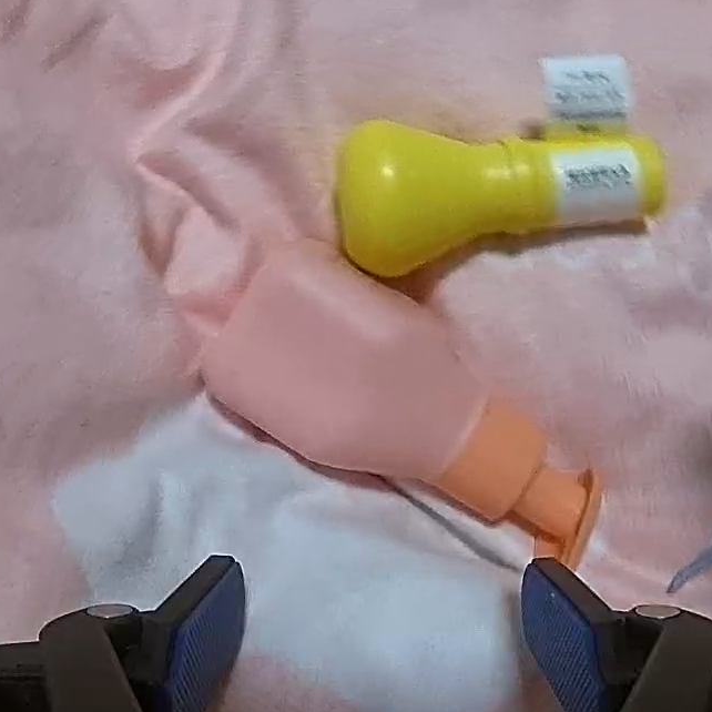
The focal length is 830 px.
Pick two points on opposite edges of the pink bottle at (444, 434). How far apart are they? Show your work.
True span ≈ 10.2 cm
Edge pixels: (237, 304), (591, 526)
Span in the image = sqrt((591 - 237)^2 + (526 - 304)^2) = 418 px
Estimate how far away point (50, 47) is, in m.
0.19
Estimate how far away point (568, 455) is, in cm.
20.7
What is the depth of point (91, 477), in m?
0.15
